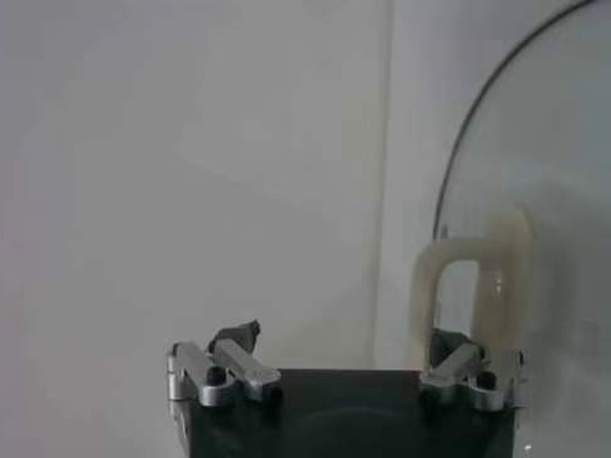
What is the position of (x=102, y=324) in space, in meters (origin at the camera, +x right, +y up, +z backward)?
(-0.249, -0.117, -0.513)

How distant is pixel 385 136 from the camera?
466 mm

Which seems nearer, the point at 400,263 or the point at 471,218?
the point at 471,218

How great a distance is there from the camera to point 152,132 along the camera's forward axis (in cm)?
45.7

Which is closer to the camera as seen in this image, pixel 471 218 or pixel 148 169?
pixel 471 218

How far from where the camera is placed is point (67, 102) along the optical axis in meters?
0.444

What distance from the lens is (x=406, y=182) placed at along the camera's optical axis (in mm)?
397

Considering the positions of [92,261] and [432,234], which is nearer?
[432,234]

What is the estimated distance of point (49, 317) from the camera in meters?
0.507

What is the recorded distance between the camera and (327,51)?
0.447 m

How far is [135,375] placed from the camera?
53.4cm

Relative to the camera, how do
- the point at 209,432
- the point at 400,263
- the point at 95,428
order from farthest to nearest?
the point at 95,428
the point at 400,263
the point at 209,432

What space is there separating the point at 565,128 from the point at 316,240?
35.1 cm

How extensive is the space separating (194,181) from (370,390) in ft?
1.218

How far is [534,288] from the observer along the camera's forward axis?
20.9cm

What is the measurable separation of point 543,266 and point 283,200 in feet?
1.103

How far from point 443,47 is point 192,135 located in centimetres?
28.1

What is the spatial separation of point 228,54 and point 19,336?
0.421m

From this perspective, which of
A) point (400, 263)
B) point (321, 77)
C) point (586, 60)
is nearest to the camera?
point (586, 60)

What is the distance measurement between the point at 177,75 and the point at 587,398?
0.445 meters

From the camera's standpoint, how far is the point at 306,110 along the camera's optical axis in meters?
0.461

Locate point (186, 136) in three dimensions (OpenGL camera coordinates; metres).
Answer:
(-0.132, 0.103, -0.460)

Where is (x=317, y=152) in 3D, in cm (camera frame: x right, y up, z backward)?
(1.5, 8.8, -47.5)
